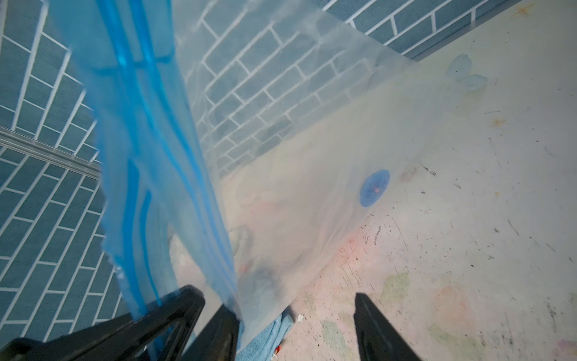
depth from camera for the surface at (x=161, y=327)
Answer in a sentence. The depth at the surface at (x=161, y=327) is 10.1 cm.
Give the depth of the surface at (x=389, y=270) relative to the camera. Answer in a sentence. The surface at (x=389, y=270) sits 30.1 cm from the camera.
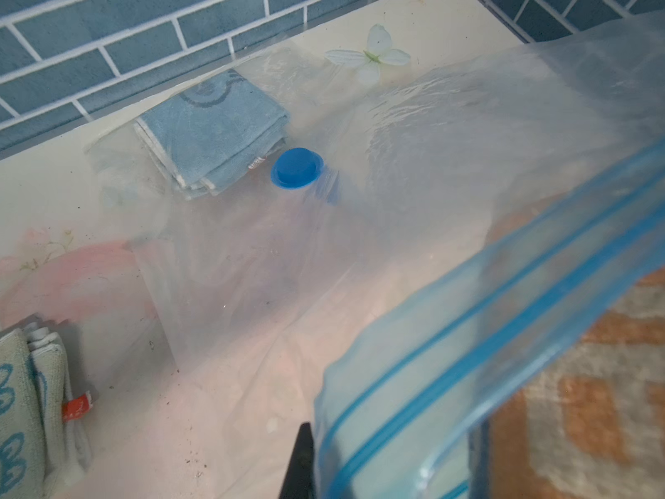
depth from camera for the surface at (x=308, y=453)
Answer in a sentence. The depth at the surface at (x=308, y=453) is 7.3 cm.
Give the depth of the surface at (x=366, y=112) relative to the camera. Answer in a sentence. The surface at (x=366, y=112) sits 37.3 cm from the camera.
